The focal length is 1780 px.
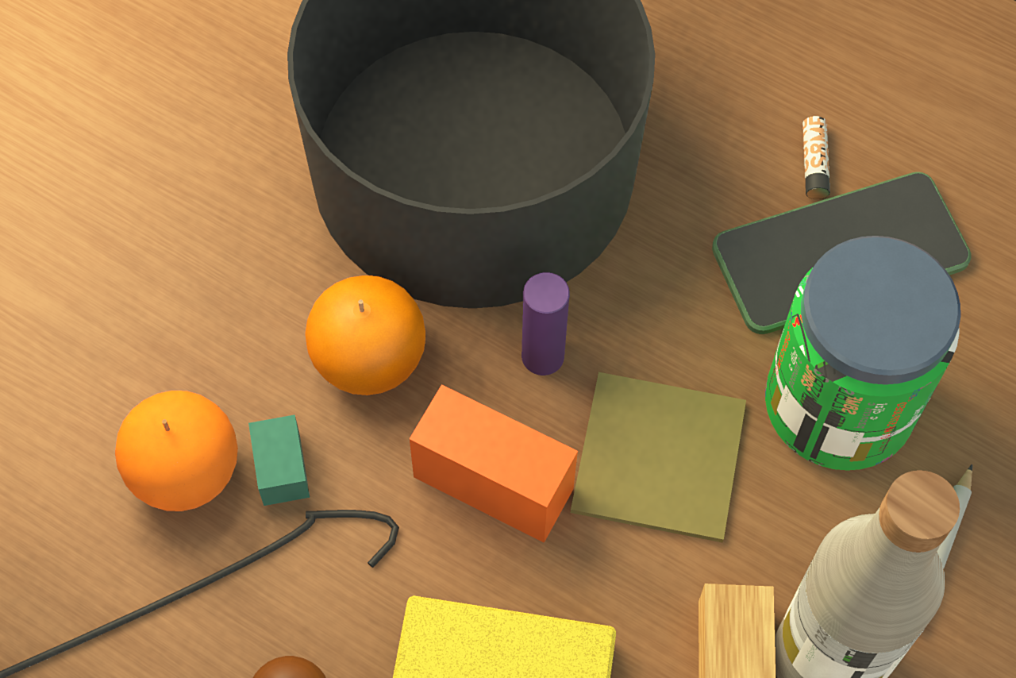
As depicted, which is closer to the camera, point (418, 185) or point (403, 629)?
point (403, 629)

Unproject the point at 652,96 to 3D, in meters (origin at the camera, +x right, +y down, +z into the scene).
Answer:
(0.089, -0.149, 1.095)

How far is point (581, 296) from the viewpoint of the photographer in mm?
1034

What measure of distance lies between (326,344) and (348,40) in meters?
0.204

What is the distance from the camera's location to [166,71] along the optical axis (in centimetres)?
110.0

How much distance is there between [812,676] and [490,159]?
0.369m

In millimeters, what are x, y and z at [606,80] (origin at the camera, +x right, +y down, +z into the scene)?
(60, -156, 1079)

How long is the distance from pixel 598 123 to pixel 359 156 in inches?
5.76

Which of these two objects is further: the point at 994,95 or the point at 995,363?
the point at 994,95

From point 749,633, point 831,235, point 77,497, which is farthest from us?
point 831,235

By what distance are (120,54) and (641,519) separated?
0.438 metres

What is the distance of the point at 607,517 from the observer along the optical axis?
97.1cm

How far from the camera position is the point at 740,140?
3.547 feet

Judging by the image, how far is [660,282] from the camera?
3.407 feet

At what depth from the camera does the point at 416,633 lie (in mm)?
920

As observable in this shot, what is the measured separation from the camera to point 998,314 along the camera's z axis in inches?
40.59

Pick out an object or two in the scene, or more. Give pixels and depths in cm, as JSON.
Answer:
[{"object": "phone", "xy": [810, 230], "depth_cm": 104.5}, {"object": "bottle", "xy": [871, 586], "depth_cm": 78.3}]

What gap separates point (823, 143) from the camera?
106.5 cm
